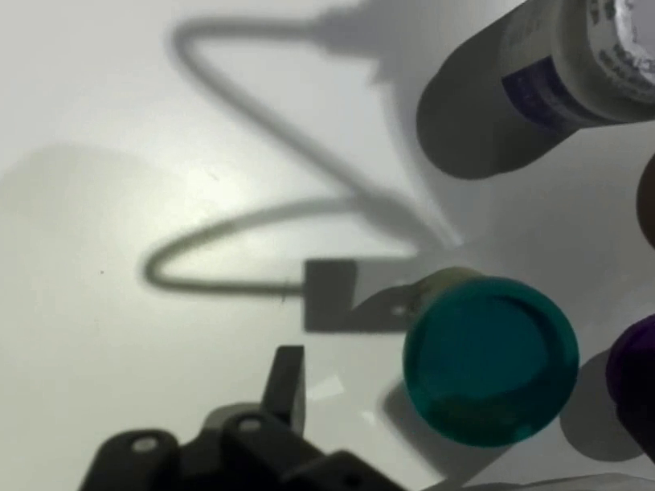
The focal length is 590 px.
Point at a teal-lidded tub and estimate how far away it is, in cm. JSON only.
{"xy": [491, 361], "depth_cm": 17.6}
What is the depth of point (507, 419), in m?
0.18
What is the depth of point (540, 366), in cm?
17.6
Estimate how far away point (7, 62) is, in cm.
20.1
